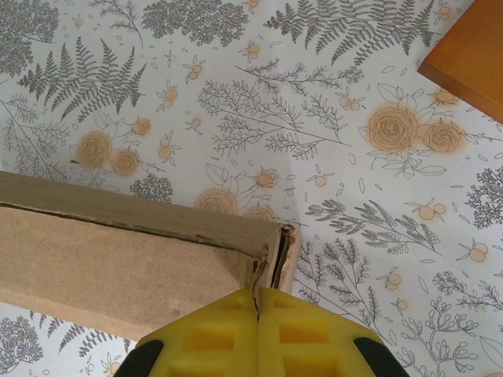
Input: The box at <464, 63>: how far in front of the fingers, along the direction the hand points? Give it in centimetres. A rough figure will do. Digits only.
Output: 20
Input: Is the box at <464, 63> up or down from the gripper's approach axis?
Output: up
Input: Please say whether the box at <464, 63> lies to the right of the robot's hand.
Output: yes
